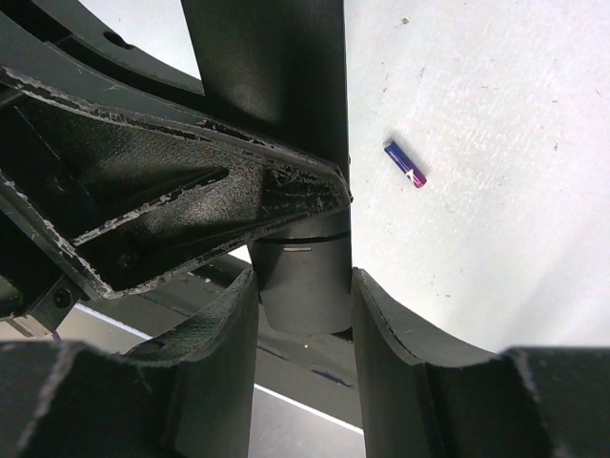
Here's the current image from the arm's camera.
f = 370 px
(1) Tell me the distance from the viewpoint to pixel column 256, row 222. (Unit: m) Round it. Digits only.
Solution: 0.12
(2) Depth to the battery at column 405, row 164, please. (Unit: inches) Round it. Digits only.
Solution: 12
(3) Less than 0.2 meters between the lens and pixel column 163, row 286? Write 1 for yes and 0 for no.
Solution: 0
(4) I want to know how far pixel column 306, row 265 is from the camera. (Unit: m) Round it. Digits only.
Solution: 0.14
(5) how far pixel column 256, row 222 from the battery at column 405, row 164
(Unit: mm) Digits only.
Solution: 208
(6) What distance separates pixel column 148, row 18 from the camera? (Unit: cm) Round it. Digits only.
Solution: 30
